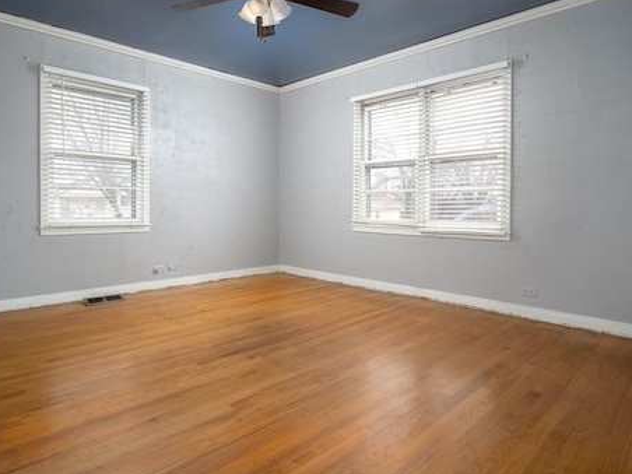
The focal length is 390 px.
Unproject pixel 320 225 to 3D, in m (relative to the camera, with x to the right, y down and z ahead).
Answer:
(0.04, -0.17, 5.41)

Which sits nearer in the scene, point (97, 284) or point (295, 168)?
point (97, 284)

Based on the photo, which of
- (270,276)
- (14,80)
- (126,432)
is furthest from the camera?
(270,276)

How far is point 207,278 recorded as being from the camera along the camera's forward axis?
503cm

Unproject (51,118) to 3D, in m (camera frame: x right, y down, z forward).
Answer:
(-2.68, -1.20, 3.56)

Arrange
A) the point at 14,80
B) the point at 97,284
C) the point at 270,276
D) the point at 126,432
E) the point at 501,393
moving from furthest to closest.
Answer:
the point at 270,276
the point at 97,284
the point at 14,80
the point at 501,393
the point at 126,432

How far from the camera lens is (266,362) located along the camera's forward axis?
252 cm

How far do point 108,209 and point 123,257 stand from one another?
58 centimetres

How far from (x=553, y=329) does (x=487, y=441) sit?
2075 mm

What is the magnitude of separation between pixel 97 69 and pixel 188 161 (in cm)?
142

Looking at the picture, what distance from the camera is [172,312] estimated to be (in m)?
3.58

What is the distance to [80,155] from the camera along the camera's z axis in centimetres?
379

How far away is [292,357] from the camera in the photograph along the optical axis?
2.63 meters

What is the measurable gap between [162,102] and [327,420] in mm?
4042

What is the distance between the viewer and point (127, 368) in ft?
7.67

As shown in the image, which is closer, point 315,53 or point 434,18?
point 434,18

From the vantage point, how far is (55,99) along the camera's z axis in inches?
141

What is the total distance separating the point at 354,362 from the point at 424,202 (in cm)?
239

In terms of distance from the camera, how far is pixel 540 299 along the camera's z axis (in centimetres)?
372

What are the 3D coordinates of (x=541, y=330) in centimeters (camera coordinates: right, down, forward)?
(182, 76, 343)

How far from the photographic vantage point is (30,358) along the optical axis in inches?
94.4

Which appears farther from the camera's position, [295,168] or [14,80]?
[295,168]

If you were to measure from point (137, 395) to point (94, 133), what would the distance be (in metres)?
3.09
